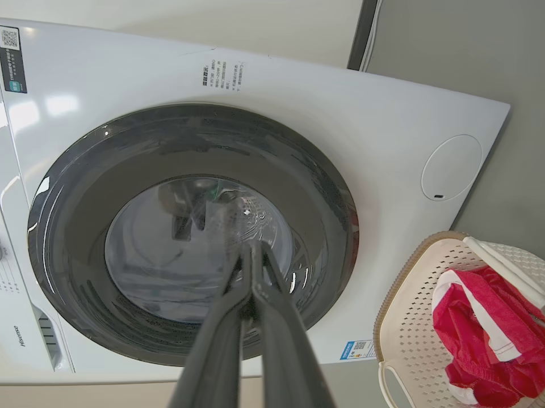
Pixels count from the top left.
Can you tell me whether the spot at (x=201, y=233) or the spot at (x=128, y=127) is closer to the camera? The spot at (x=128, y=127).
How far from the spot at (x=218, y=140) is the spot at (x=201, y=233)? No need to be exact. 162 millimetres.
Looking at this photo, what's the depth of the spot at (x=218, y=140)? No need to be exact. 335 millimetres.
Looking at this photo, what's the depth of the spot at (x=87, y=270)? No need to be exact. 376 millimetres.
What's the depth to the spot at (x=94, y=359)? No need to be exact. 479 millimetres.
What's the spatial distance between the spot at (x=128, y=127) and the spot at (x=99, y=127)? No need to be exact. 33 millimetres.
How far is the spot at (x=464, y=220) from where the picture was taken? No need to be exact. 536 millimetres.
